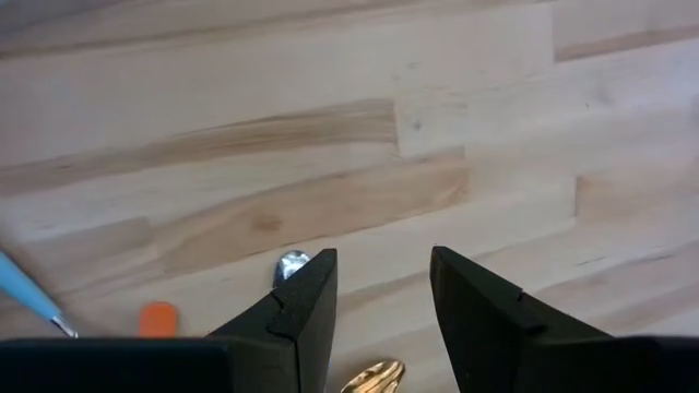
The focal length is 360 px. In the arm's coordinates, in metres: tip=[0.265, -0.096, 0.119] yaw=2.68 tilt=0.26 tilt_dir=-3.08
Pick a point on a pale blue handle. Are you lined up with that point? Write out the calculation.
Pale blue handle: pixel (18, 285)
Spot straight below the gripper: (324, 187)
Error right in the image ≈ -0.177 m
Error up in the image ≈ -0.047 m
Image right, in the arm's axes = (cos(yaw), sin(yaw)) = (cos(2.68), sin(2.68)) = (-0.895, 0.445)
Image up, in the arm's axes = (-sin(yaw), cos(yaw)) = (-0.445, -0.895)
Move = error right × image right + error up × image up = -0.177 × (-0.895, 0.445) + (-0.047) × (-0.445, -0.895) = (0.179, -0.037) m
Target = tip + move = (0.265, -0.096) + (0.179, -0.037) = (0.444, -0.133) m
Distance to move = √(0.179² + (-0.037)²) = 0.183 m
Lined up (within 0.02 m)? 0.183 ≥ 0.02, so no
